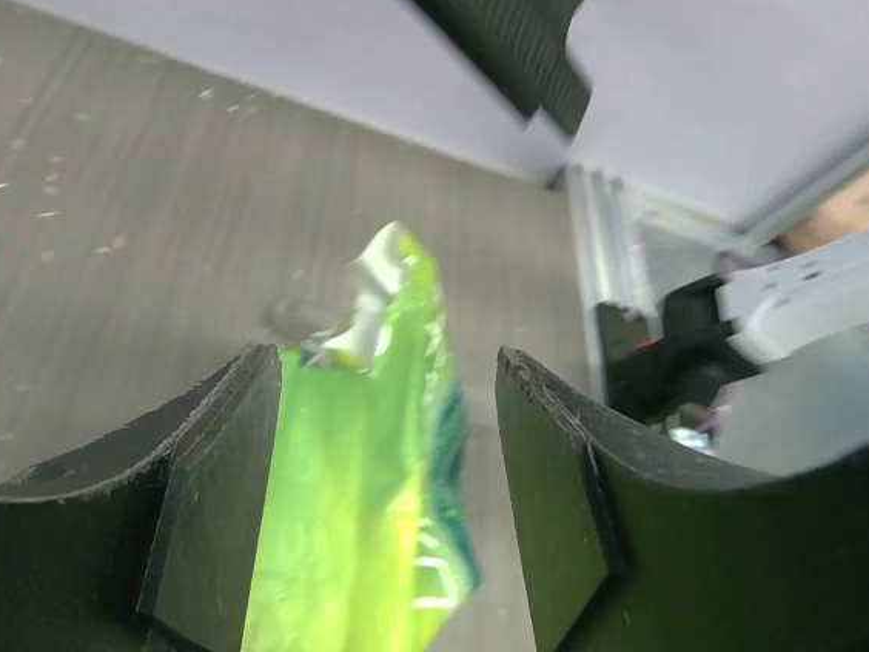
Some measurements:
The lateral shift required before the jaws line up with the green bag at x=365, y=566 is 1.1 cm left.
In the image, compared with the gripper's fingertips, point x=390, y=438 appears lower.
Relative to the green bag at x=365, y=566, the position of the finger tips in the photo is higher.
